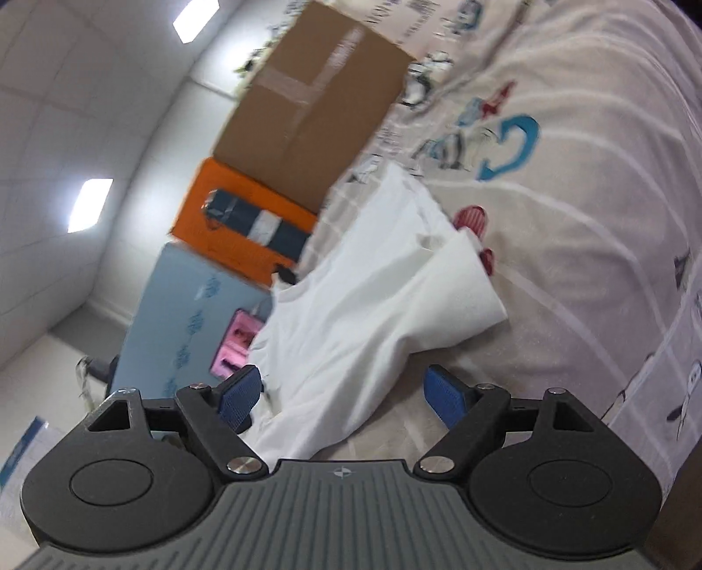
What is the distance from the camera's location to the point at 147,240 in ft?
12.501

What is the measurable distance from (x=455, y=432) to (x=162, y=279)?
0.690m

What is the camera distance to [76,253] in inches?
114.10

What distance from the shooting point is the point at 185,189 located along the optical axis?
3.723 metres

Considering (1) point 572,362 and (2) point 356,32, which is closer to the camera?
(1) point 572,362

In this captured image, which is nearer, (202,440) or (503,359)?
(202,440)

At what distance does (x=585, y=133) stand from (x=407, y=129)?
311mm

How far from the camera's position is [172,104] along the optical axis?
3.336 meters

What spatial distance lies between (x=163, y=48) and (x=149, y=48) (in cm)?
27.7

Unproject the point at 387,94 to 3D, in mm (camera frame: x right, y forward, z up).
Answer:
(98, 588, 409)

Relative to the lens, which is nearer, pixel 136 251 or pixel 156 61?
pixel 156 61

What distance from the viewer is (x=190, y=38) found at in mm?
2606

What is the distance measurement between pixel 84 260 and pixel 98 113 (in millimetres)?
2013

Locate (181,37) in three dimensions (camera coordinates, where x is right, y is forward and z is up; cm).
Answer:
(-171.4, 242.9, 274.9)

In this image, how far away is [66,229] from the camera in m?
2.454

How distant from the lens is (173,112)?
3.377 meters

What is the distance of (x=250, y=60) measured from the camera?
3.121 metres

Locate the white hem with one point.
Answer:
[351,351]
